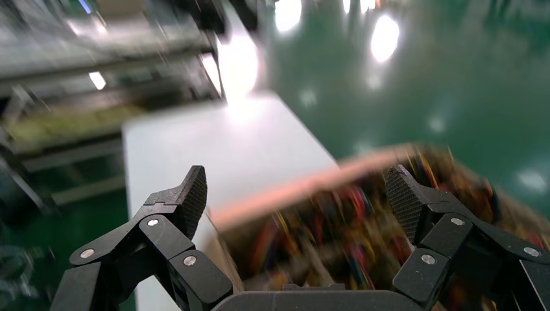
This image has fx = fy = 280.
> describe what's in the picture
a blurry view past two black gripper fingers shows an open box full of colourful tangled items next to a white flat surface, with a glossy green floor behind.
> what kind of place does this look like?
it looks like an indoor industrial or workshop space with a shiny floor.
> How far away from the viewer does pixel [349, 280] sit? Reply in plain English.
Pixel [349, 280] appears at a camera distance of 33.8 cm.
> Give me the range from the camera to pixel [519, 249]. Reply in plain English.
Along the camera's viewing axis, pixel [519, 249] is 8.7 cm out.
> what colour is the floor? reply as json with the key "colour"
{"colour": "green"}
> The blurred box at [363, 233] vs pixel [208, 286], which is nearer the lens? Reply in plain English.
In this photo, of the blurred box at [363, 233] and pixel [208, 286], the one closer to the camera is pixel [208, 286].
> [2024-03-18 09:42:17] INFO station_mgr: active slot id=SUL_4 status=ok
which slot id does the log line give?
SUL_4
